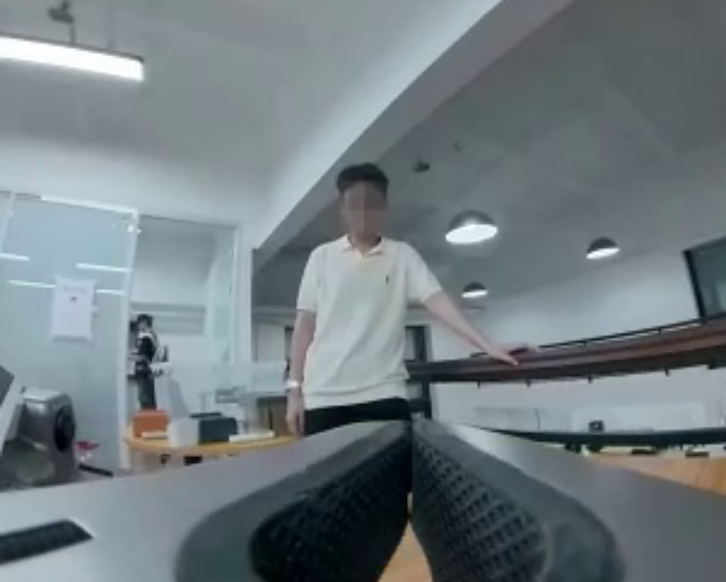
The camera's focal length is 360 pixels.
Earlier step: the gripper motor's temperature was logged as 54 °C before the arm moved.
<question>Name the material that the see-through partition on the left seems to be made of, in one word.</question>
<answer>Glass</answer>
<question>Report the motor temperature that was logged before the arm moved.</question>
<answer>54 °C</answer>
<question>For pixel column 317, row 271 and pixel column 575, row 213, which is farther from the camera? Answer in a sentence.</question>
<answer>Pixel column 575, row 213 is more distant.</answer>
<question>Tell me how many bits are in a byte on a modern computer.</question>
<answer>Eight bits</answer>
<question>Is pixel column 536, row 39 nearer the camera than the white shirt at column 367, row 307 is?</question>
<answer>No.</answer>
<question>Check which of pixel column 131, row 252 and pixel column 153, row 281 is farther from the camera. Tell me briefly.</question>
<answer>Probably pixel column 153, row 281.</answer>
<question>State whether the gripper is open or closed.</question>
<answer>Closed, or nearly so</answer>
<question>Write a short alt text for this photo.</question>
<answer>A person in a pale polo shirt stands indoors with one hand on a railing, seen from behind a gripper's dark textured pads.</answer>
